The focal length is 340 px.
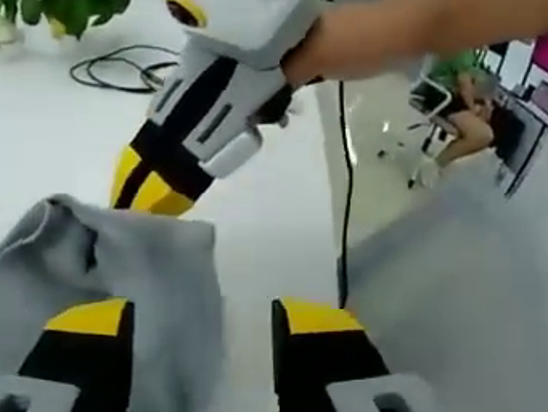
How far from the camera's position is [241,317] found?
278 millimetres

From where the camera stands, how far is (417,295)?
283mm

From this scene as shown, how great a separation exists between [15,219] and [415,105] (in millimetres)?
2542

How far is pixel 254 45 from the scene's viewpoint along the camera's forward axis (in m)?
0.155

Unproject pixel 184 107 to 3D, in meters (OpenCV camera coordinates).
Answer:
(-0.057, -0.062, 0.204)

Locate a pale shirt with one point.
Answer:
(518, 319)

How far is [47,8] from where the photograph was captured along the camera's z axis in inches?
16.30

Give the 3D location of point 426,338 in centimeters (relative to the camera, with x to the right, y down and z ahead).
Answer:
(13.1, 11.5, 25.3)

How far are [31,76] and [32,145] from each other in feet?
0.735

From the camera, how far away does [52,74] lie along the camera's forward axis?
0.472 metres

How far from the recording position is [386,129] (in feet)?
10.582

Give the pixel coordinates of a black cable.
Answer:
(118, 70)

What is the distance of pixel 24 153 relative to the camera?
12.53 inches

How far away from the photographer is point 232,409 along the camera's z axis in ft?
0.704

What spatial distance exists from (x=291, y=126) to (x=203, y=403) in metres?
0.478

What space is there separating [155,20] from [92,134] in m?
0.742

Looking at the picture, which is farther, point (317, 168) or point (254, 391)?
point (317, 168)

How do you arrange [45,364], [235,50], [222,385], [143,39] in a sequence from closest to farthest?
1. [45,364]
2. [235,50]
3. [222,385]
4. [143,39]

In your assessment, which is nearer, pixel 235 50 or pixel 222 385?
pixel 235 50
